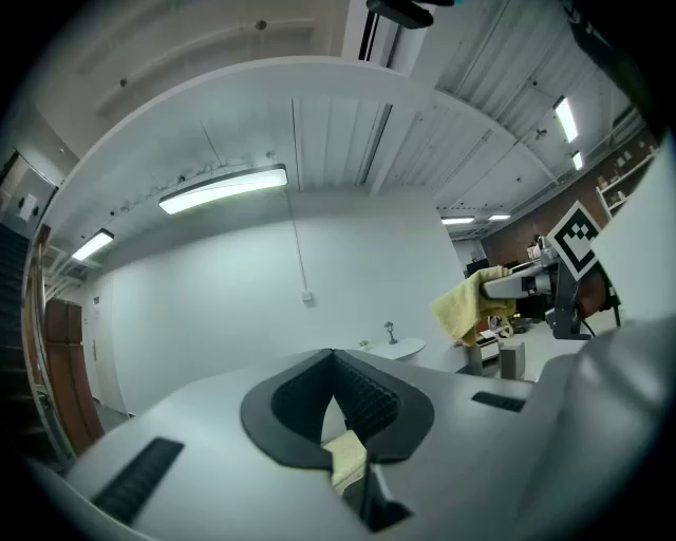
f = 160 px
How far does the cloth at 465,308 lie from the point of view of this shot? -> 23 cm
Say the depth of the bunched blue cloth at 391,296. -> Not in the image
